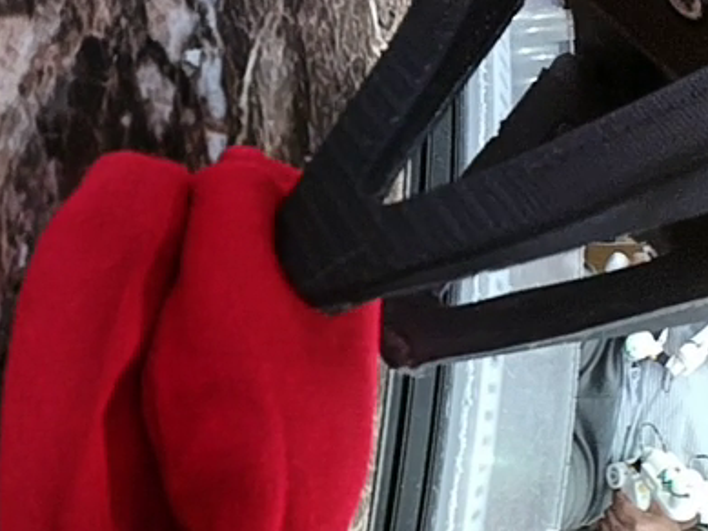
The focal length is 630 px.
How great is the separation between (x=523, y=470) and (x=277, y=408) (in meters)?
0.315

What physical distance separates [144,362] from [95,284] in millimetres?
13

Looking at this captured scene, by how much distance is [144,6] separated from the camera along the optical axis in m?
0.082

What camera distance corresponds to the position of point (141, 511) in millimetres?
71

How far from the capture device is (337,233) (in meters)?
0.082

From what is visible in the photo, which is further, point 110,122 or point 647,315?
point 647,315

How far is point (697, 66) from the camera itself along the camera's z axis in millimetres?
74

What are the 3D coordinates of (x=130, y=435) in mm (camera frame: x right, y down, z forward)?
(-27, 21, 72)

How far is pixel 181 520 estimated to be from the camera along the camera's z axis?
73mm

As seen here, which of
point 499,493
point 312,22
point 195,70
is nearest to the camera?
point 195,70

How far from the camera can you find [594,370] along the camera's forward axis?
83.9 cm

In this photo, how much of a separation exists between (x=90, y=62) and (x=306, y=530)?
66mm

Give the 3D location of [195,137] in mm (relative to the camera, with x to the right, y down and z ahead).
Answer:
(-25, -20, 94)

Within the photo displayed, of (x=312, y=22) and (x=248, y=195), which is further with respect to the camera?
(x=312, y=22)

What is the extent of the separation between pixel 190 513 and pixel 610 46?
0.095 m

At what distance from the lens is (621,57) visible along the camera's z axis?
95 mm

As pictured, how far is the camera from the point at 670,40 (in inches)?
3.00

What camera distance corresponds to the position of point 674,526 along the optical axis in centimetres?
80.5

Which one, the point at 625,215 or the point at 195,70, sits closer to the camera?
the point at 625,215

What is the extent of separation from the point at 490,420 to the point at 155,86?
21.7cm

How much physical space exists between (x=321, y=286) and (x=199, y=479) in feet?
0.095

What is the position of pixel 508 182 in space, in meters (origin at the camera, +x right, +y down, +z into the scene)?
(0.019, -0.010, 0.075)

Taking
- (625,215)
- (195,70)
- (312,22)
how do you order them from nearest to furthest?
(625,215) < (195,70) < (312,22)
